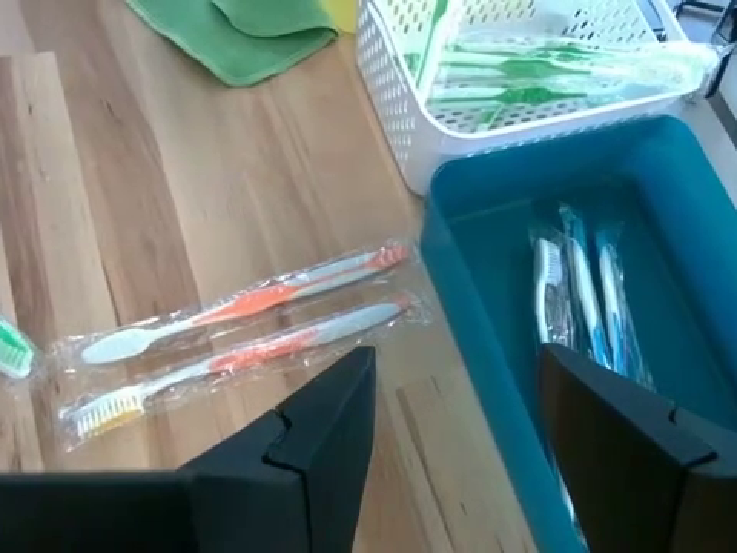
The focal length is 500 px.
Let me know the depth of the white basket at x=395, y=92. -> 11.4 inches or so.
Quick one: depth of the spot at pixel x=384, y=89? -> 12.1 inches, roughly.
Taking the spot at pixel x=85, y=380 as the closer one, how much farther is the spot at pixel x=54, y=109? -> Close to 1.9 inches.
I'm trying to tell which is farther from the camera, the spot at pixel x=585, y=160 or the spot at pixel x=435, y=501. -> The more distant is the spot at pixel x=585, y=160.
